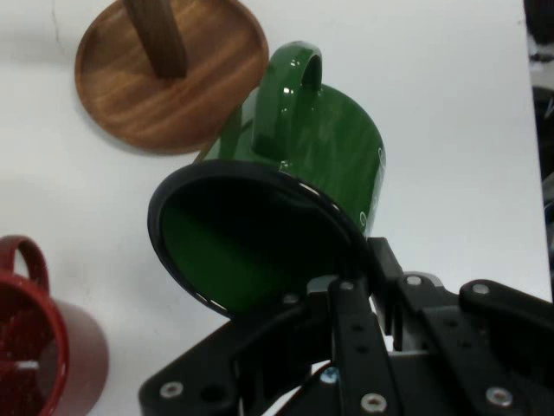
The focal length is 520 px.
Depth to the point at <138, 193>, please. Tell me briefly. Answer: Along the camera's viewing axis, the point at <138, 193> is 0.391 meters out.
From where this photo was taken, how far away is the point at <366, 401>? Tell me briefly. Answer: The point at <366, 401> appears at a camera distance of 0.094 meters.
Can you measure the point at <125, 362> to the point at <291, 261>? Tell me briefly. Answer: Going straight from the point at <125, 362> to the point at <291, 261> covers 0.179 meters.
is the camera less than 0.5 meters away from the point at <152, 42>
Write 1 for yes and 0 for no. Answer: 1
